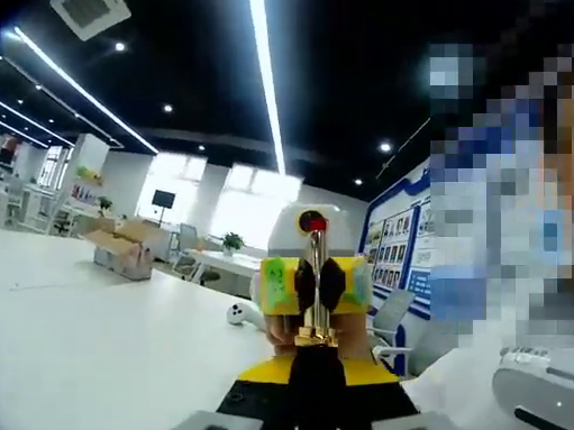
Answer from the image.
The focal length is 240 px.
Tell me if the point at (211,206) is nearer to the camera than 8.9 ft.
no
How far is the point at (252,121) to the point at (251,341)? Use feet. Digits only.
12.6
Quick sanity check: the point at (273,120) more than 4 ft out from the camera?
yes
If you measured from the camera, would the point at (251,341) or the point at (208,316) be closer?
point at (251,341)
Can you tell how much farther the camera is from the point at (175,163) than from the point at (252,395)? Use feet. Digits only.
17.7
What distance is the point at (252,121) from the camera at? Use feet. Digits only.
12.5
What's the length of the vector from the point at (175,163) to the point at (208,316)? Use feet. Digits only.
18.9
